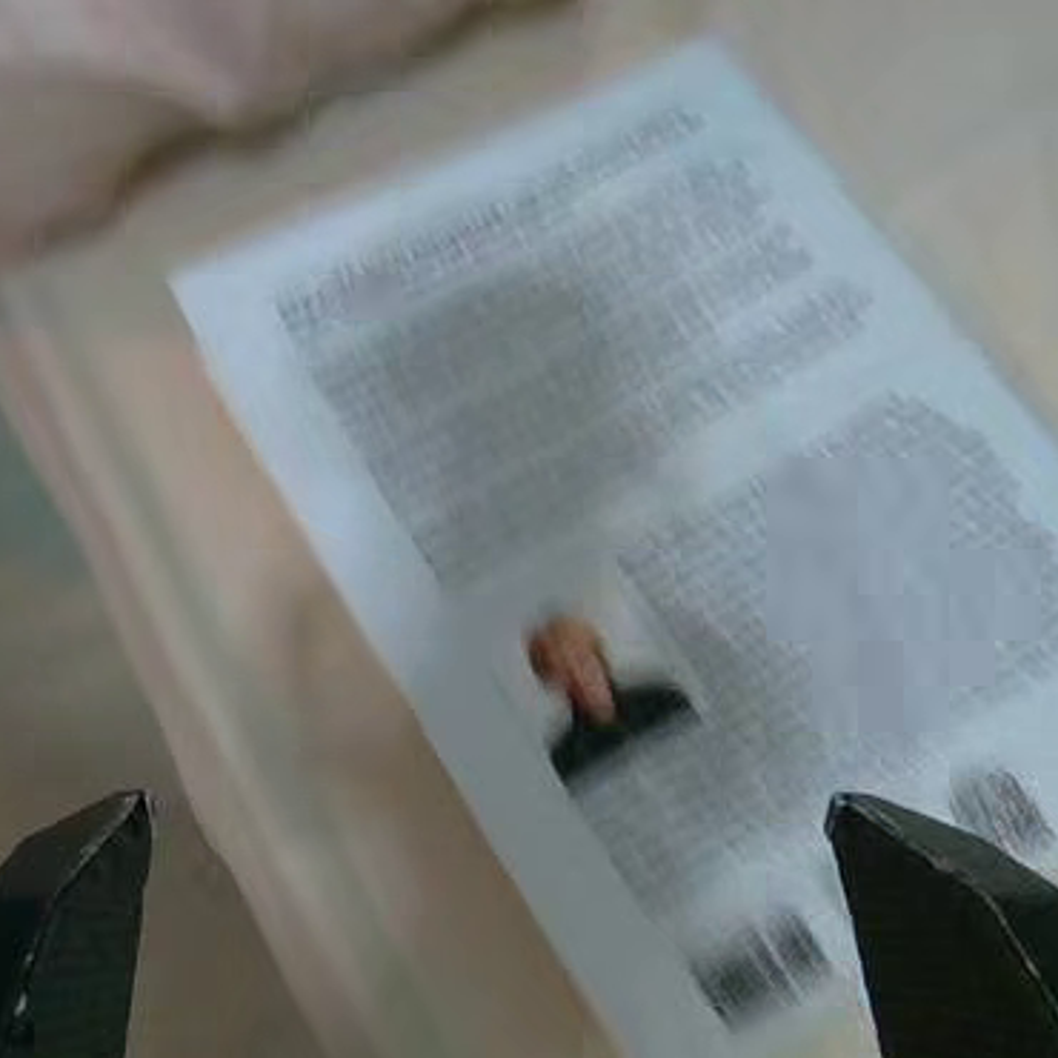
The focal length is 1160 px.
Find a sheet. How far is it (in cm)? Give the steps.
Pixel: (696, 530)
Edges: (413, 702), (983, 357)
Size in the image = √((983 − 413)² + (702 − 357)²) = 666 px
Actual size ≈ 13.9 cm
Distance = focal length × actual size / size in the image = 1160 × 13.9 / 666 = 24.2 cm
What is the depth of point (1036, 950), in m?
0.080
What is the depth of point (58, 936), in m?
0.084
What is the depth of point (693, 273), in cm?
25.1
